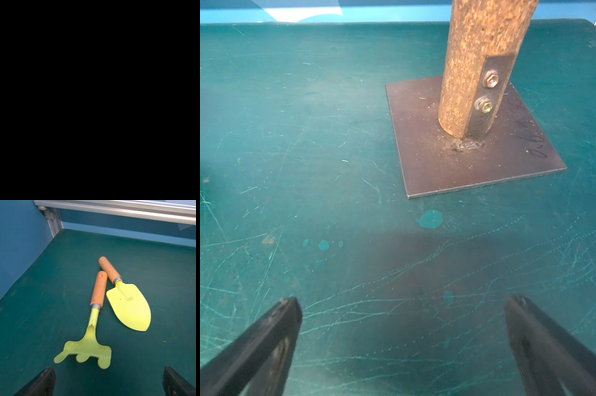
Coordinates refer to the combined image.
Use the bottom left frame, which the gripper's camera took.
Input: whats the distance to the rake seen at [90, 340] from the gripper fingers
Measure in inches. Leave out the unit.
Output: 2.9
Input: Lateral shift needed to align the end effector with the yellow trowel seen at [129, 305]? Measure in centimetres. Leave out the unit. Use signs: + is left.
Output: -3.7
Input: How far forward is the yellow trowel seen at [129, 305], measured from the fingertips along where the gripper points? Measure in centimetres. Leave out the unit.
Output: 11.7
